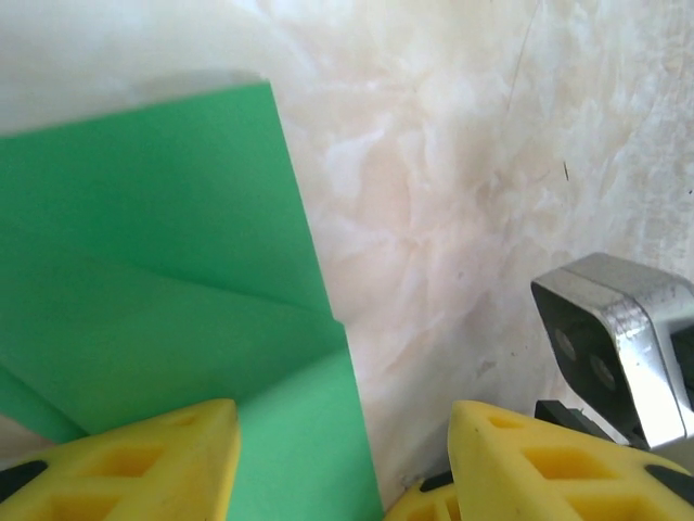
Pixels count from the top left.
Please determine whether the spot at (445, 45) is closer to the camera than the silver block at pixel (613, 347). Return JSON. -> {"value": false}
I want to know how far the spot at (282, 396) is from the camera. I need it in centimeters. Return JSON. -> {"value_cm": 10.3}
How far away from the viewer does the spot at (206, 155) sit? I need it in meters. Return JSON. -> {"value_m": 0.082}
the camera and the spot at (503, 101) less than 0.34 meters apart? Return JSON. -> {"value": true}
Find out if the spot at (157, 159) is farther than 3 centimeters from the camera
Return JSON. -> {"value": true}
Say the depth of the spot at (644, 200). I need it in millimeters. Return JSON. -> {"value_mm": 270}
